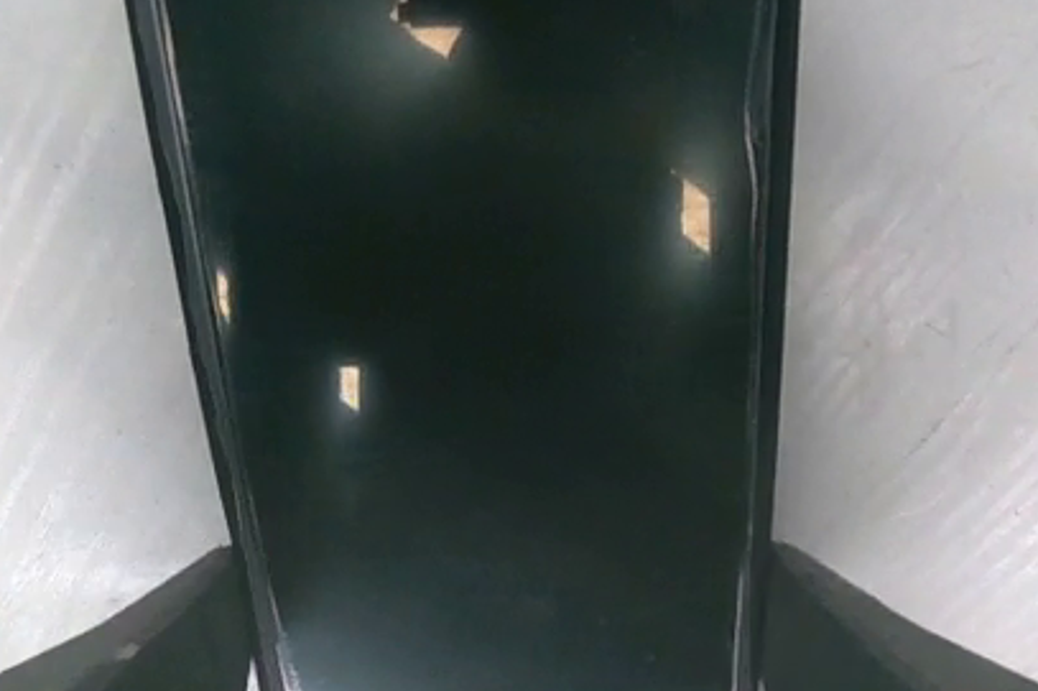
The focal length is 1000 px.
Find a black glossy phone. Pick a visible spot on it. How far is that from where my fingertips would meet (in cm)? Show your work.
Where the fingertips would meet: pixel (506, 570), depth ≈ 14.9 cm
Black glossy phone: pixel (470, 70), depth ≈ 11.8 cm
Ahead = object depth - fingertip depth = 11.8 - 14.9 = -3.1 cm
Right of the fingertips ≈ -0.4 cm
Down from the fingertips ≈ -6.3 cm
Straight-line distance = √(ahead² + right² + down²) = √((-3.1)² + (-0.4)² + (-6.3)²) = 7.0 cm
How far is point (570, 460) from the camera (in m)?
0.137
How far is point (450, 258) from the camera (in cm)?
12.6
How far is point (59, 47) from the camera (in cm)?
12.4
